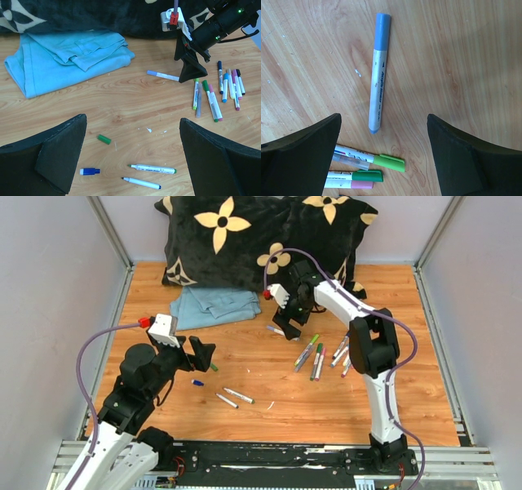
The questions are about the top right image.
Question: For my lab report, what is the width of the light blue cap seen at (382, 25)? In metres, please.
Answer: 0.013

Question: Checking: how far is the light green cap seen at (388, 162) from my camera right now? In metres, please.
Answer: 0.198

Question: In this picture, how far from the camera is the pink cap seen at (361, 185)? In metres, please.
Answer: 0.216

